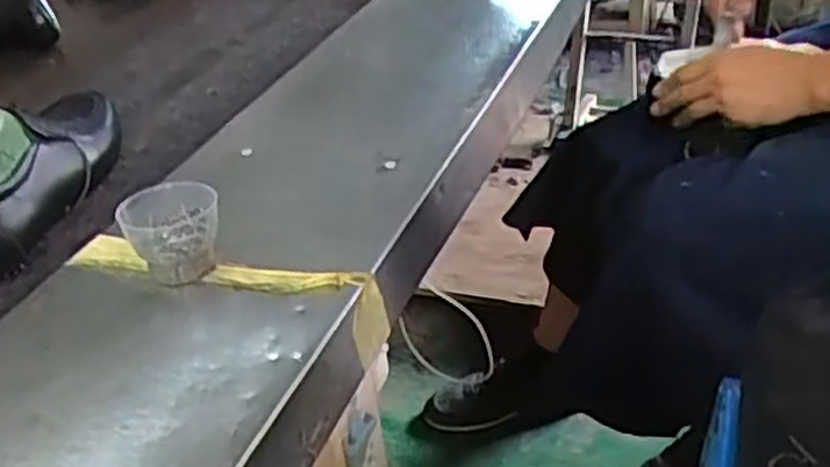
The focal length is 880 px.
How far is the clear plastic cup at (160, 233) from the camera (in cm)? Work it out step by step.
Edge pixels: (169, 181), (169, 286)
Actual span ≈ 7.0 cm
Apparent span = 286 − 181 = 105 px
Distance = focal length × actual span ÷ apparent span = 880 × 7.0 ÷ 105 = 58.7 cm
